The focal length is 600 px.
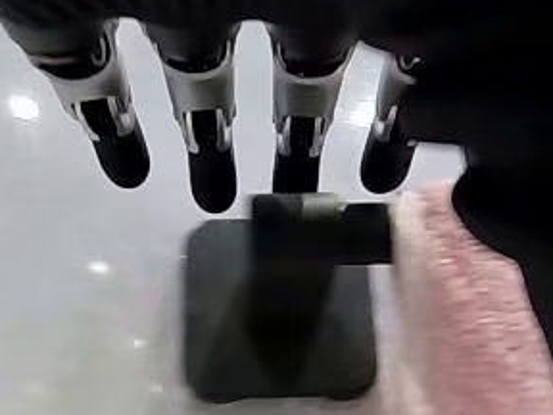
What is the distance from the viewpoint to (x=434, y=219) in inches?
8.25

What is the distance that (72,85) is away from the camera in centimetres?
12.8

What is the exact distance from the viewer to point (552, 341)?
69mm

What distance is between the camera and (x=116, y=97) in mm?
140

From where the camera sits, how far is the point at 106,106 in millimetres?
140

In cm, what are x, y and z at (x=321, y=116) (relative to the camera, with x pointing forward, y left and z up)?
(14.6, -1.1, 2.1)

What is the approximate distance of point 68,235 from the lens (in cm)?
20.8

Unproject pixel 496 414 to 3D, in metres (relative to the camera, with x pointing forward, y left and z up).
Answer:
(0.178, -0.068, -0.064)

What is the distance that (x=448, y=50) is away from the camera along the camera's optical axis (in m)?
0.063

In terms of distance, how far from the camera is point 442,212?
0.696 ft

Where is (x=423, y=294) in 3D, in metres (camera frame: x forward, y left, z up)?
(0.197, -0.049, -0.029)

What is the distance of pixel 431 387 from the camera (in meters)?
0.184
